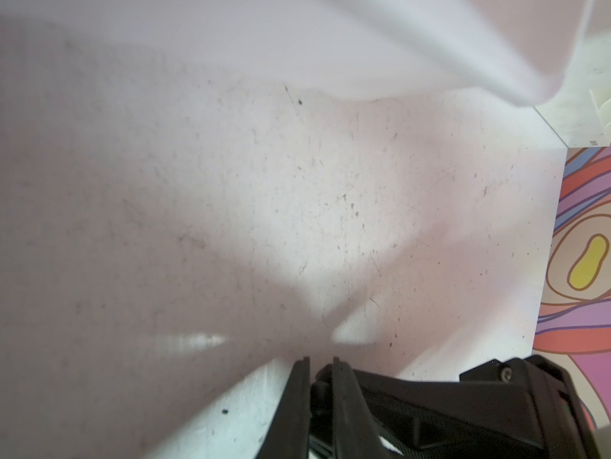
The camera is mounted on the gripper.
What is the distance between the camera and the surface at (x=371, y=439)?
The surface at (x=371, y=439) sits about 6.1 centimeters away.
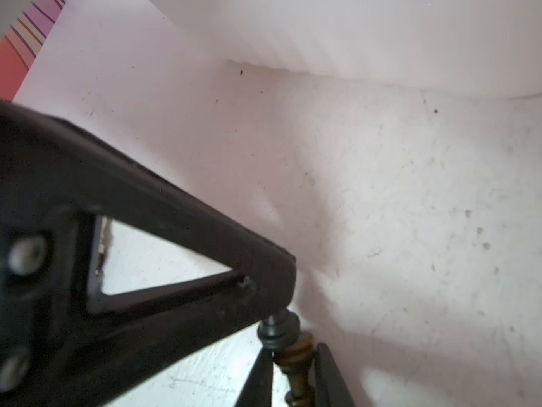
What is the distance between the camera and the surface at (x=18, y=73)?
The surface at (x=18, y=73) sits about 51.1 centimeters away.
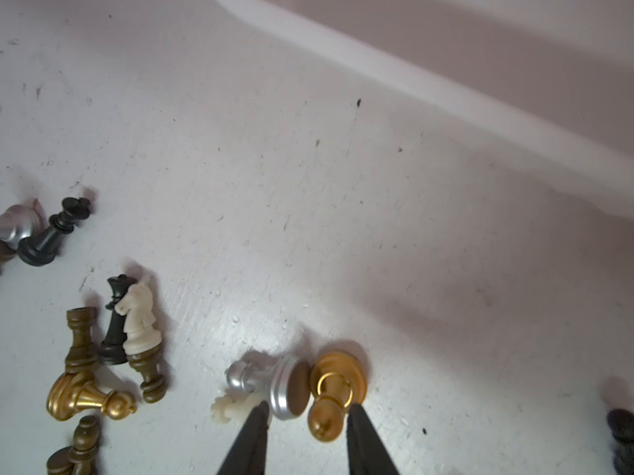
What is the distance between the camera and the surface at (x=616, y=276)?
The surface at (x=616, y=276) sits about 12.2 centimeters away.
